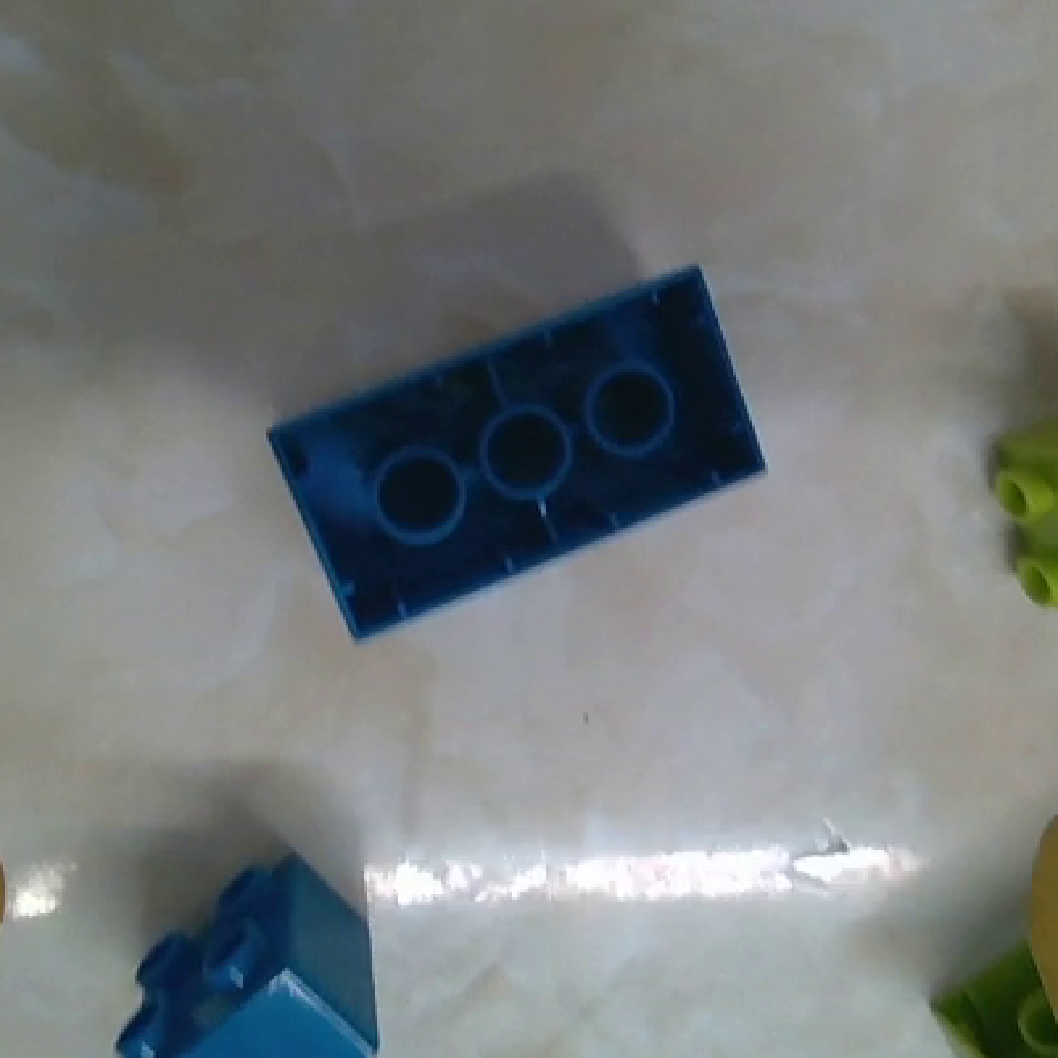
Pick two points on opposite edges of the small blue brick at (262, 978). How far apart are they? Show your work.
Physical span: about 3.5 cm
Endpoints: (138, 978), (370, 978)
Span in pixels = 370 - 138 = 232 px
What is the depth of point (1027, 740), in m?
0.190
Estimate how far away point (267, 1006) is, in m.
0.137
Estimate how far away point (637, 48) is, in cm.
16.1
